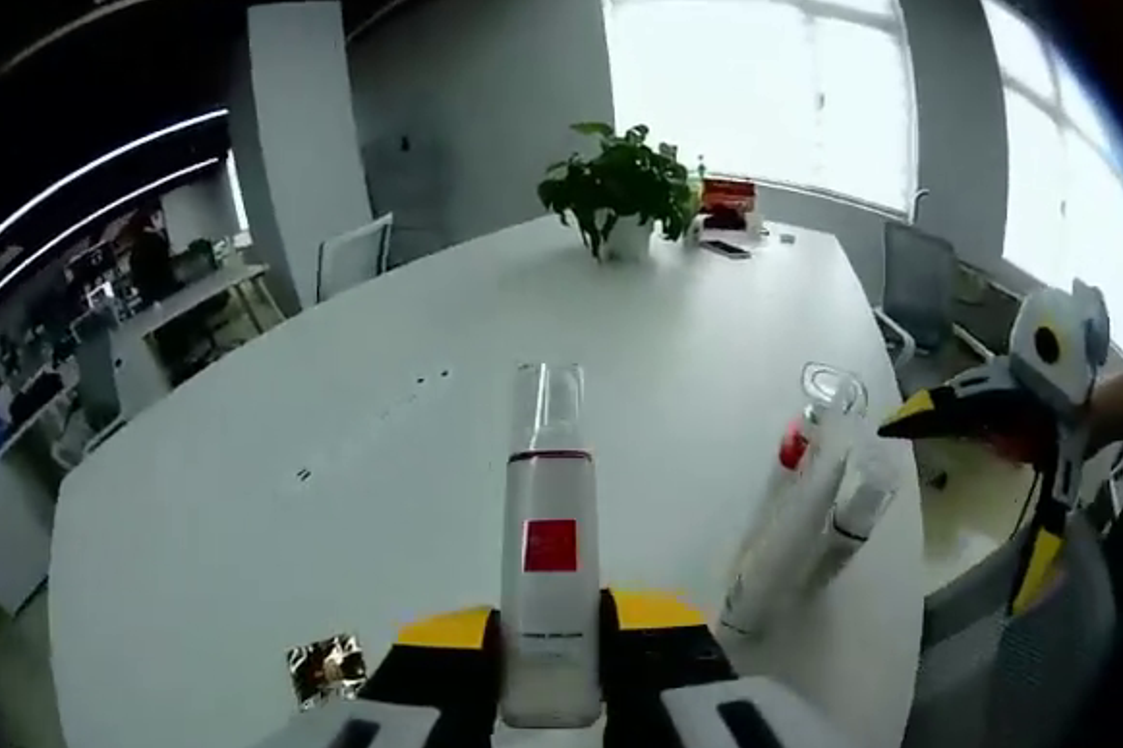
To grasp the red label, the gripper must open about 13 millimetres.
Of the red label and the white desk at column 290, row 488, nearest the camera position is the red label.
